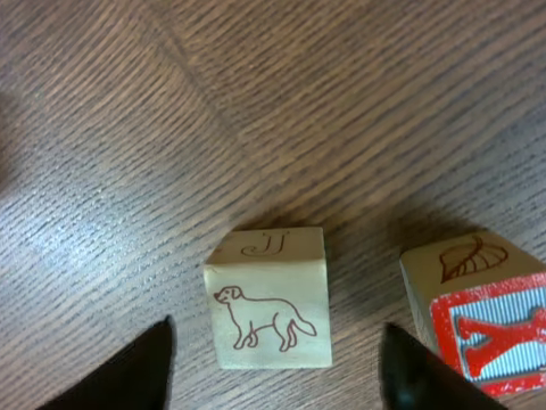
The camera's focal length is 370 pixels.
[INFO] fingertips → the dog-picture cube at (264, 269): 21 millimeters
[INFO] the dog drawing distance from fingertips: 10 millimeters
